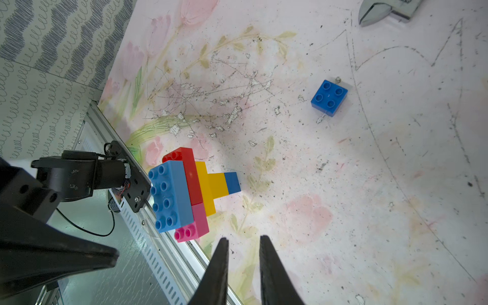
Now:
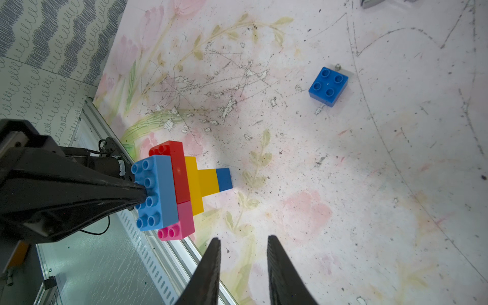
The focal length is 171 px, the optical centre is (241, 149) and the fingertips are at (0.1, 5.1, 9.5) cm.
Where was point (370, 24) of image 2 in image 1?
[368, 41]
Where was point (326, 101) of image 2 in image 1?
[327, 111]
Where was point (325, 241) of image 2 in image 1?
[326, 243]
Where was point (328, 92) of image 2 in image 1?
[329, 103]
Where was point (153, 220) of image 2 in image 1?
[171, 220]
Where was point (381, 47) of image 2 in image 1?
[378, 63]
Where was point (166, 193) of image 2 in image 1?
[181, 195]
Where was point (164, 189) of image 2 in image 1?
[179, 192]
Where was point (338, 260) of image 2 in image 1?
[338, 260]
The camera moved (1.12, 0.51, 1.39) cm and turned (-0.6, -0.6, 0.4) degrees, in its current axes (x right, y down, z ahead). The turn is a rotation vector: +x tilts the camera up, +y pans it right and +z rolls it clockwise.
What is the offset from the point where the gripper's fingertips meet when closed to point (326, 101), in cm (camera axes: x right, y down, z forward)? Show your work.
In image 1: (327, 111)
Lens distortion: small
With the camera's turn undone = (327, 111) rotated by (0.6, 0.6, -0.4) degrees = (329, 108)
Parallax in y = 108 − 101 = 7 px, too small to triangulate
Depth ≈ 20.5 cm
Right of the camera ≈ 10.2 cm
Down from the camera ≈ -5.4 cm
Offset = (right, down, depth) − fingertips = (10.2, -5.4, 20.5) − (0.1, 5.1, 9.5) = (10.1, -10.5, 11.0) cm
Is that point where the fingertips would close? no
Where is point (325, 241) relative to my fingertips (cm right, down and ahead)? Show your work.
In image 1: (326, 243)
Lens distortion: small
With the camera's turn undone = (326, 243) rotated by (0.6, 0.6, -0.4) degrees = (328, 241)
Parallax in x = 328 − 325 = 3 px, too small to triangulate
Depth ≈ 21.0 cm
Right of the camera ≈ 10.3 cm
Down from the camera ≈ 10.6 cm
Offset = (right, down, depth) − fingertips = (10.3, 10.6, 21.0) − (0.1, 5.1, 9.5) = (10.2, 5.5, 11.5) cm
Is that point where the fingertips would close? no
